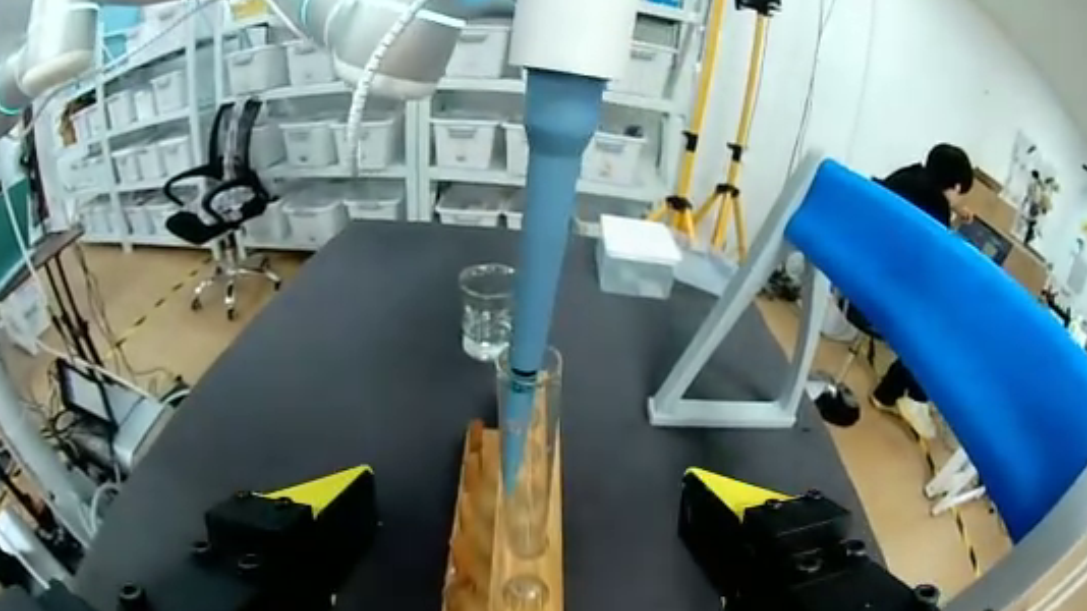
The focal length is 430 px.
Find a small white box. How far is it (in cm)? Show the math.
Pixel: (638, 255)
Opposite edges: (596, 253), (677, 263)
Size in the image = sqrt((677 - 596)**2 + (263 - 253)**2) = 82 px
Actual size ~ 11.0 cm
Depth = focal length * actual size / size in the image = 430 * 11.0 / 82 = 57.7 cm
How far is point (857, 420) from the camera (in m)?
1.435
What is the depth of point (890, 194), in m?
0.176
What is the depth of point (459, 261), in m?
0.623
